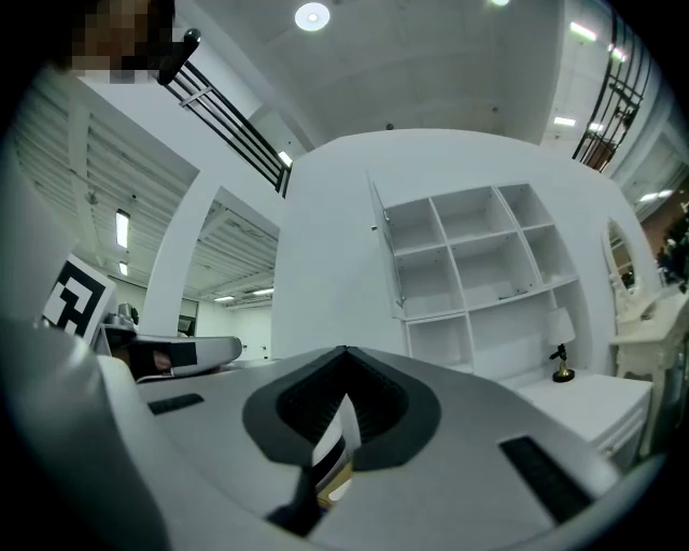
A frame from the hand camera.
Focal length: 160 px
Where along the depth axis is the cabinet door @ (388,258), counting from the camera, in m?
0.565 meters.
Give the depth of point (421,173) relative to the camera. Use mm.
I'd estimate 1210 millimeters.
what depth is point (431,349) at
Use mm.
Around 813 millimeters.
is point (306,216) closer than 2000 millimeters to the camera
yes
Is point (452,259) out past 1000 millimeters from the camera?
no
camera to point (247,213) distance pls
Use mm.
1495 millimeters.
